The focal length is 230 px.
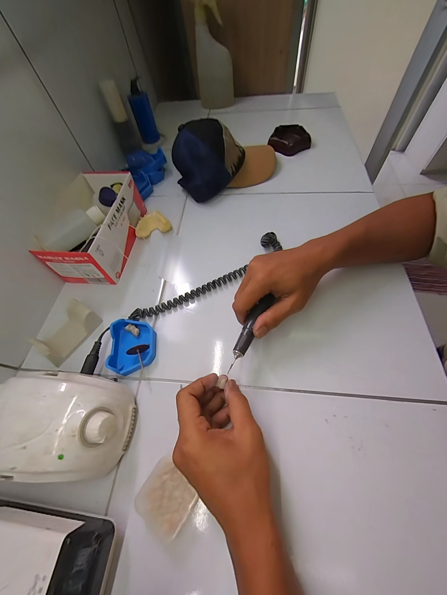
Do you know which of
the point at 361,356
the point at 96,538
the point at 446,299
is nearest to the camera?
the point at 96,538

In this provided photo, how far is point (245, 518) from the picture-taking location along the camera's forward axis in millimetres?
189

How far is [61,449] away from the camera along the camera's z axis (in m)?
0.222

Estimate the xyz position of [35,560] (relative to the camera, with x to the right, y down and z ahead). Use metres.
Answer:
(-0.154, 0.216, 0.185)

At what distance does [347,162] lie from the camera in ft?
3.517

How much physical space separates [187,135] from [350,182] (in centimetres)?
105.1

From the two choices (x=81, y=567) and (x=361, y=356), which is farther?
(x=361, y=356)

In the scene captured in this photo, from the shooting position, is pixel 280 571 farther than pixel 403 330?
No

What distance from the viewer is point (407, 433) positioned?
0.864ft

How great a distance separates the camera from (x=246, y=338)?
288 mm

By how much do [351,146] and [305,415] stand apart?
120.1 centimetres

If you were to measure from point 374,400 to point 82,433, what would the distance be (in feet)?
1.105

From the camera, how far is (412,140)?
5.869 ft

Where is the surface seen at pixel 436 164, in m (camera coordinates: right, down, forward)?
(1.600, -1.000, 1.700)

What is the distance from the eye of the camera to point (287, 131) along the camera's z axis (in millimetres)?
595

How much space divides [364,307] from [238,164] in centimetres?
38.8

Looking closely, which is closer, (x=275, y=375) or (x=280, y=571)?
(x=280, y=571)

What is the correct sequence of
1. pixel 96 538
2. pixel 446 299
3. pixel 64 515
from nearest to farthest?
pixel 96 538 < pixel 64 515 < pixel 446 299

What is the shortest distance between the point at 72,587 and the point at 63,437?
0.110m

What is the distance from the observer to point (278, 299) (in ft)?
0.994

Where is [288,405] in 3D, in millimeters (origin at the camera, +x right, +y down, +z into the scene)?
(82, 138, 287)

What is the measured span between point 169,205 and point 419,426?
0.565 m

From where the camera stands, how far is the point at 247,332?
0.291 m
